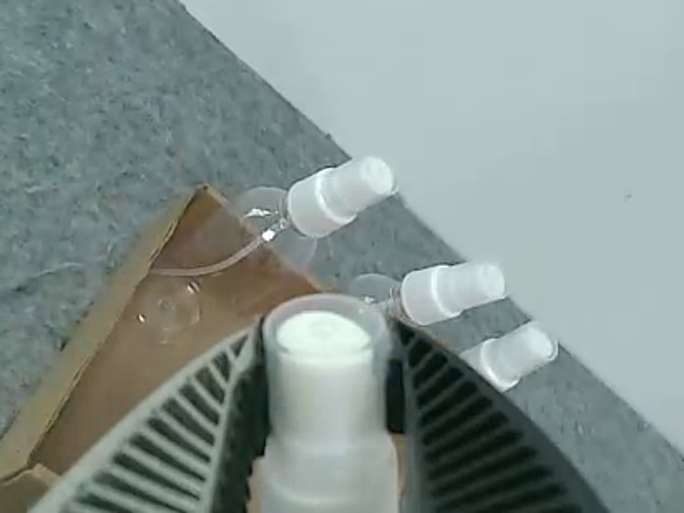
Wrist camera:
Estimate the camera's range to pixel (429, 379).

11.8 centimetres

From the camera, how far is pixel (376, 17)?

46.3 centimetres

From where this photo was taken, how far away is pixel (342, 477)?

12.6 centimetres

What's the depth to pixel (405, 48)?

47.6 centimetres

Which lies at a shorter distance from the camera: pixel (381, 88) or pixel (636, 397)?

pixel (381, 88)

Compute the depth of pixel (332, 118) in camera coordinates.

52.3 centimetres

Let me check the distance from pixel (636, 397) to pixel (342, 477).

65.0 centimetres

